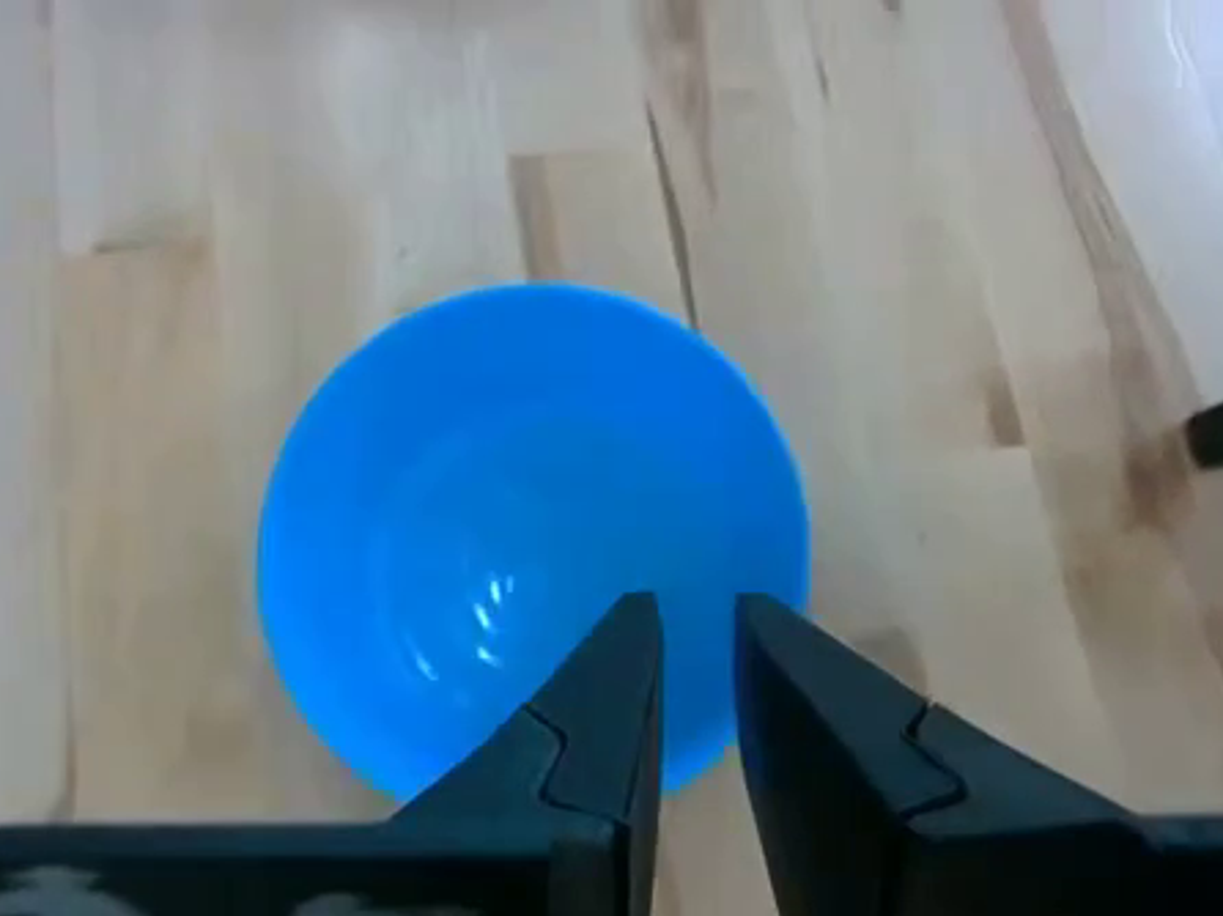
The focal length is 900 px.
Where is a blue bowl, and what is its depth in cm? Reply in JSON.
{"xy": [544, 536], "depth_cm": 23.5}
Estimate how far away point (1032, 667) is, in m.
0.24
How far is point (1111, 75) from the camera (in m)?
0.28
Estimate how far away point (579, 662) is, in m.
0.08
